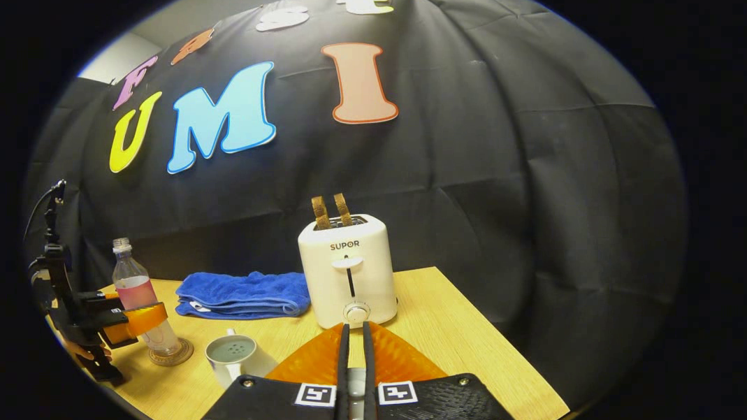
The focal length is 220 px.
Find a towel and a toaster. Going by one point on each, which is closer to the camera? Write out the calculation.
Towel: at (260, 295), depth ≈ 37.5 cm
Toaster: at (344, 241), depth ≈ 27.4 cm
Compare the depths: 27.4 < 37.5
Answer: toaster
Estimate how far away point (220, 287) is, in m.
0.43
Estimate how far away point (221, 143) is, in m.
0.45
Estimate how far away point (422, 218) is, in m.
0.52
